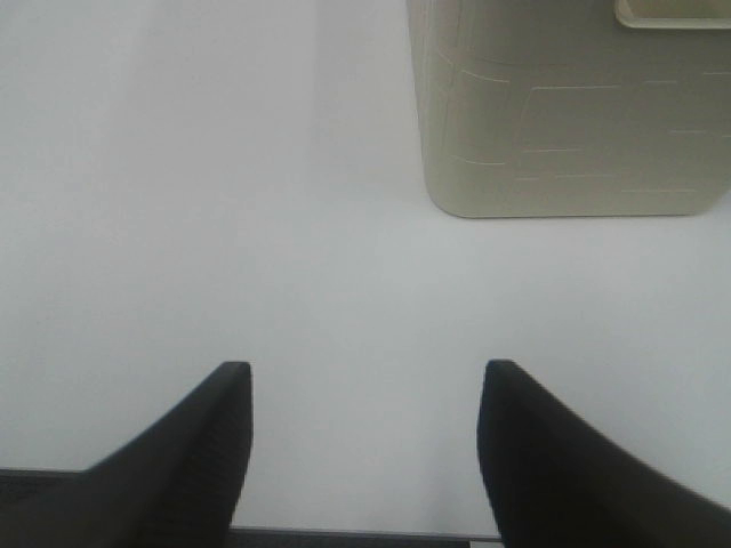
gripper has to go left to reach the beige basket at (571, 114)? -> No
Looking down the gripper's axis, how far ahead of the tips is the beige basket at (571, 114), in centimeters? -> About 21.6 cm, forward only.
